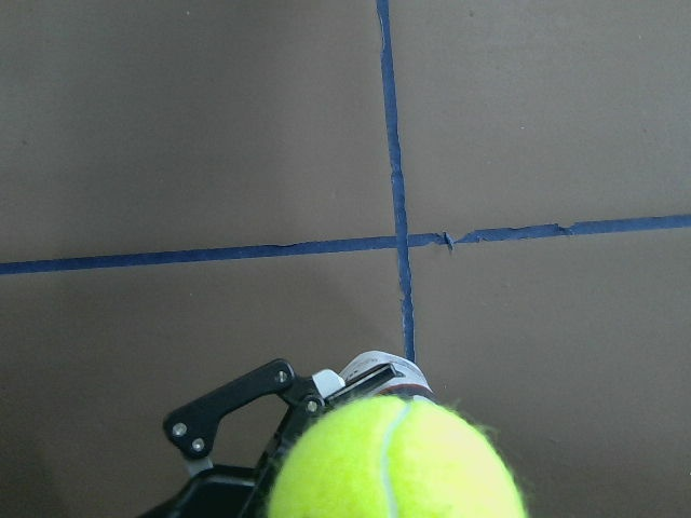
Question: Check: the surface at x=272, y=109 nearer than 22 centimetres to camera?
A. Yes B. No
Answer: B.

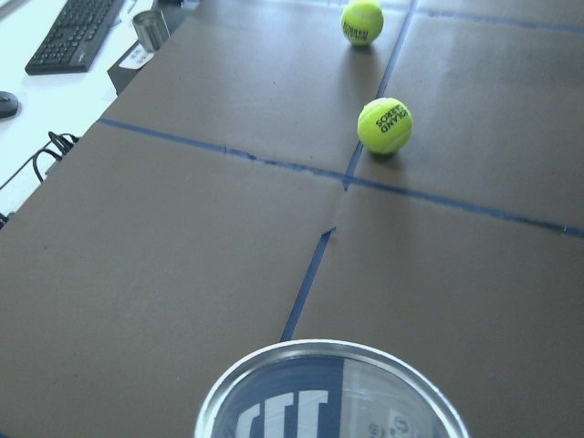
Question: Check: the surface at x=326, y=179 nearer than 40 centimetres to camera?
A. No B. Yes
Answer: A.

